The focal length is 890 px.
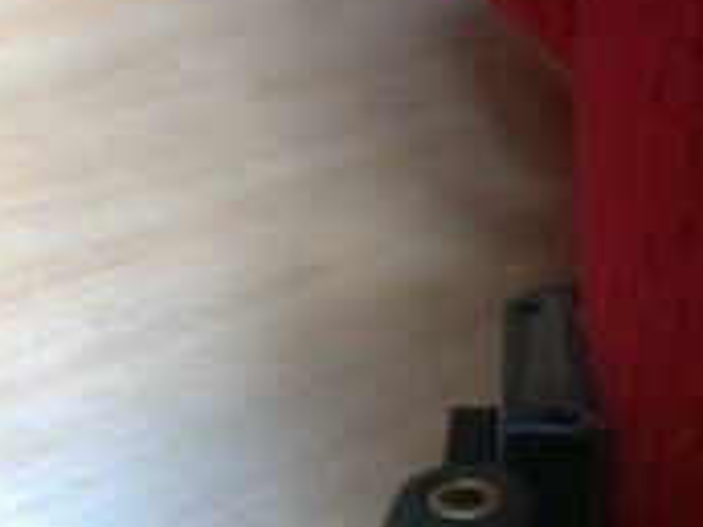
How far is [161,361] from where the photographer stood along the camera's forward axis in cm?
16.2

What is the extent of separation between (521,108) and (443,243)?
0.044 m

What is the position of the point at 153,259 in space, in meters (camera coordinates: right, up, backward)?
(-0.035, 0.000, -0.174)

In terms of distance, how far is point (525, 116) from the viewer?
20.3 cm

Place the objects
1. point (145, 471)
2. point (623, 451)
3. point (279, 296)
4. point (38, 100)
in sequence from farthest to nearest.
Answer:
1. point (38, 100)
2. point (279, 296)
3. point (145, 471)
4. point (623, 451)

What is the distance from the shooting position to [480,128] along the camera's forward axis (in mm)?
200

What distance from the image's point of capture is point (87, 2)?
0.696ft

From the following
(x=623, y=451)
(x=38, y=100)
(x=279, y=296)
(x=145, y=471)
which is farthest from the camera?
(x=38, y=100)

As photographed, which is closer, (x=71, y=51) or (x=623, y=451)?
(x=623, y=451)

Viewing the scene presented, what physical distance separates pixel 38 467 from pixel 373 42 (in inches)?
4.64

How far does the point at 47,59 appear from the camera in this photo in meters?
0.201

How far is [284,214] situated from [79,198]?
0.123ft

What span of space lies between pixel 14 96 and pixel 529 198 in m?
0.105

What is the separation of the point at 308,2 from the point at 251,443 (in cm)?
11.2

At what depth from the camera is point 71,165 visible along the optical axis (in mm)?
185

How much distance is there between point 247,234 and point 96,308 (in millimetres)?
30

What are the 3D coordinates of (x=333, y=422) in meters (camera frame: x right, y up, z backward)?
(-0.003, -0.028, -0.157)

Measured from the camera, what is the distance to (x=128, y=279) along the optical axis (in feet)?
0.562

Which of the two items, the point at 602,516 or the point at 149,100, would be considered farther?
the point at 149,100

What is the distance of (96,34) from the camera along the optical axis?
0.207 meters

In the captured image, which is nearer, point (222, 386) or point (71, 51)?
point (222, 386)

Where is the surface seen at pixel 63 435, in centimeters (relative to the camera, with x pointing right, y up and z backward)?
(-4.6, -2.8, -15.3)

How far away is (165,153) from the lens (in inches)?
7.44
